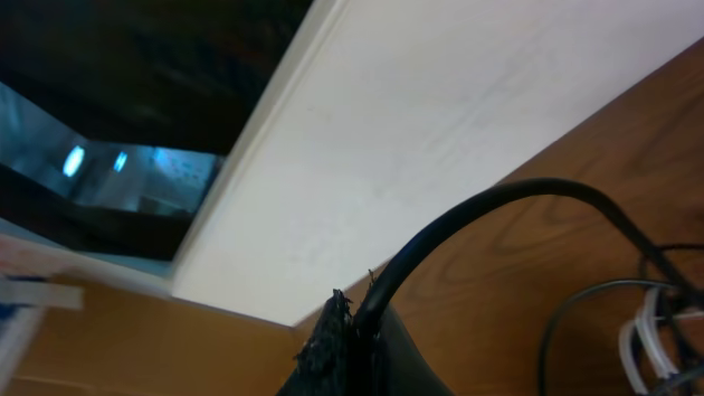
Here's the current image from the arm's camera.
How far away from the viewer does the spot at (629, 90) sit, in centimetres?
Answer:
45.5 centimetres
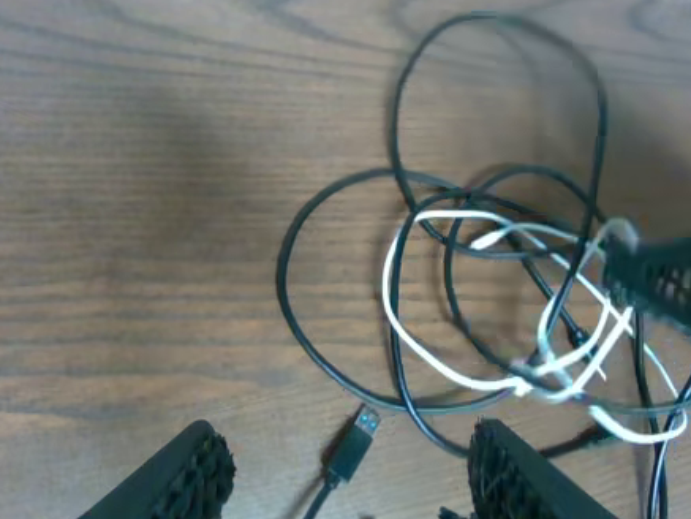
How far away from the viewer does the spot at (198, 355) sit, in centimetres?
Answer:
26.4 centimetres
